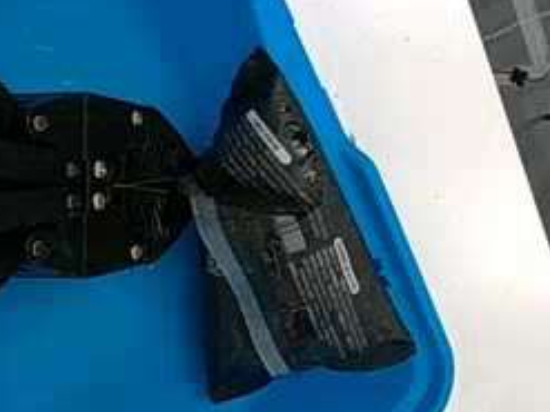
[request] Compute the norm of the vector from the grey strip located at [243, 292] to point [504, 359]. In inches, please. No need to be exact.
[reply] 10
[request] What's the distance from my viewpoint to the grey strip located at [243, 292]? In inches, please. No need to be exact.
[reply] 7
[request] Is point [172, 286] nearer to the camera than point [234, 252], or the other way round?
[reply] point [234, 252]
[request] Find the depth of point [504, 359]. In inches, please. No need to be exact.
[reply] 13
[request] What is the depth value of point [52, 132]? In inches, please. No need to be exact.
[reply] 6
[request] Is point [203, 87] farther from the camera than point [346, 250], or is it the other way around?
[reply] point [203, 87]
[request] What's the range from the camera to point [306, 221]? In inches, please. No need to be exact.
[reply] 7
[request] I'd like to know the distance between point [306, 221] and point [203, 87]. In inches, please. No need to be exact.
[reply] 3
